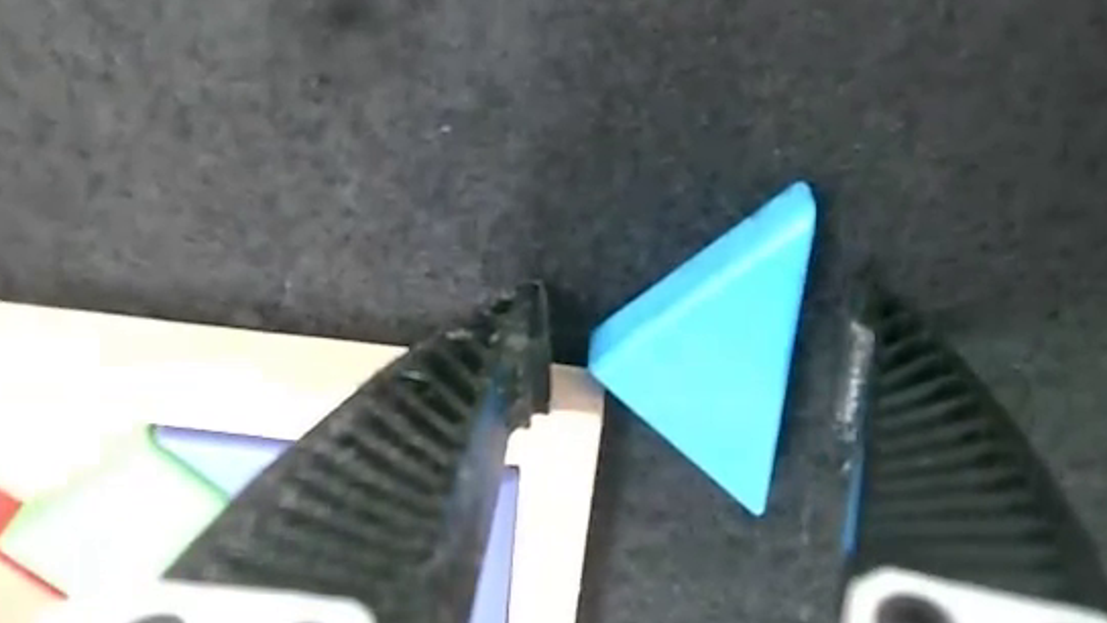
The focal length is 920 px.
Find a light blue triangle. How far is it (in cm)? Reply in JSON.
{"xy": [694, 355], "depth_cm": 11.6}
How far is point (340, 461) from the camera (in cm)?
9.5
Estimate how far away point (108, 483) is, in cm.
12.3
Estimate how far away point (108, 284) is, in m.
0.12
